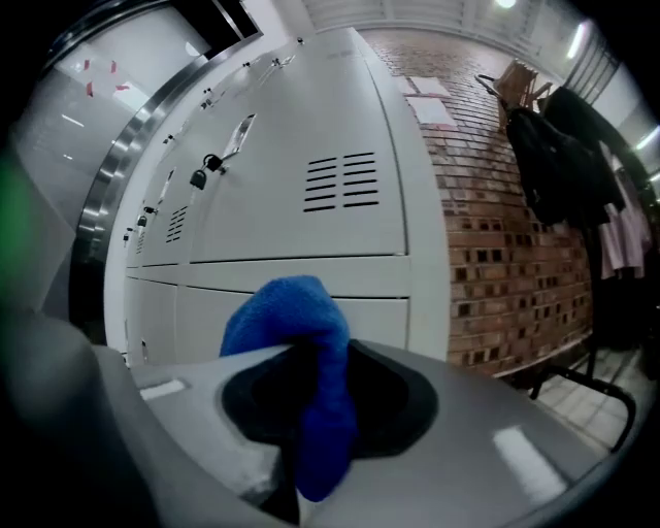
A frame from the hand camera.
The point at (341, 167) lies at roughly 133mm from the camera.
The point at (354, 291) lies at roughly 112mm from the camera.
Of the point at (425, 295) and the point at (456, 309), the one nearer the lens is the point at (425, 295).
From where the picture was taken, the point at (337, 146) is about 139mm away.
